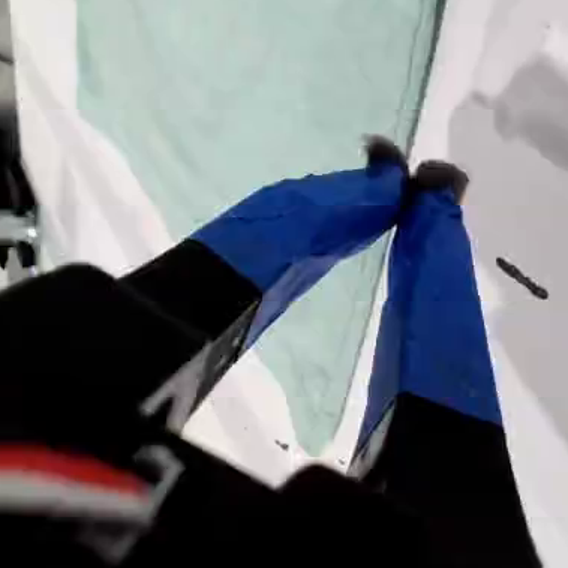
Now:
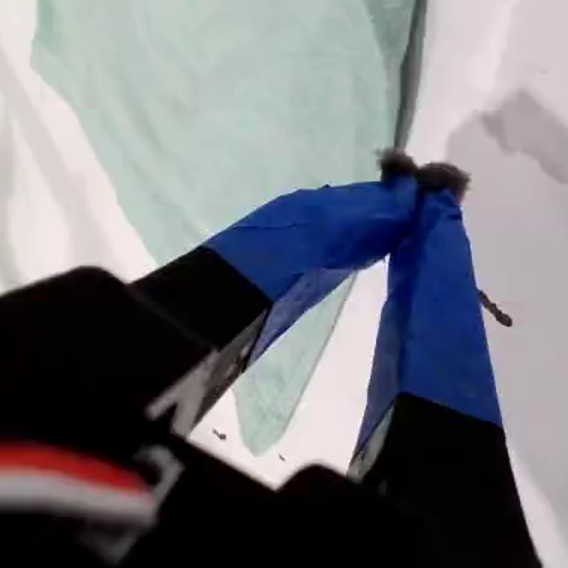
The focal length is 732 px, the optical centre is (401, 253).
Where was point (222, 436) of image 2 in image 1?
[284, 446]
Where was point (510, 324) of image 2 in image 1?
[545, 296]
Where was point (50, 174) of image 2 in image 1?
[107, 212]
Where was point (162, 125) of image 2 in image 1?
[196, 147]
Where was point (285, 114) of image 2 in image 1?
[303, 118]
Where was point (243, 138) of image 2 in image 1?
[268, 148]
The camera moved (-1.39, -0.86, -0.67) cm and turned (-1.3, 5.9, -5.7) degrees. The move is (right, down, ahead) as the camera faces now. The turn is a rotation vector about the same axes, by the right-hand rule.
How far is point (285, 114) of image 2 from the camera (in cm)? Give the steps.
In image 1: (303, 118)
Lens distortion: small
Corrected for the turn = (303, 118) rotated by (1.3, -5.9, 5.7) degrees = (240, 85)
Parallax in x = 240 - 285 = -45 px
Pixels from centre = 240 - 401 = -161 px
Depth = (focal length * move right - pixels from centre * move ahead) / parallax = (732 * (-1.39) - (-161) * (-0.67)) / (-45) = (-1017.48 - 107.87) / (-45) = -1125.35 / (-45) = 25.0 cm
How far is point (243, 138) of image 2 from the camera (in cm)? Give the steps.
In image 1: (268, 148)
Lens distortion: small
Corrected for the turn = (268, 148) rotated by (1.3, -5.9, 5.7) degrees = (200, 111)
Parallax in x = 200 - 243 = -43 px
Pixels from centre = 200 - 401 = -201 px
Depth = (focal length * move right - pixels from centre * move ahead) / parallax = (732 * (-1.39) - (-201) * (-0.67)) / (-43) = (-1017.48 - 134.67) / (-43) = -1152.15 / (-43) = 26.8 cm
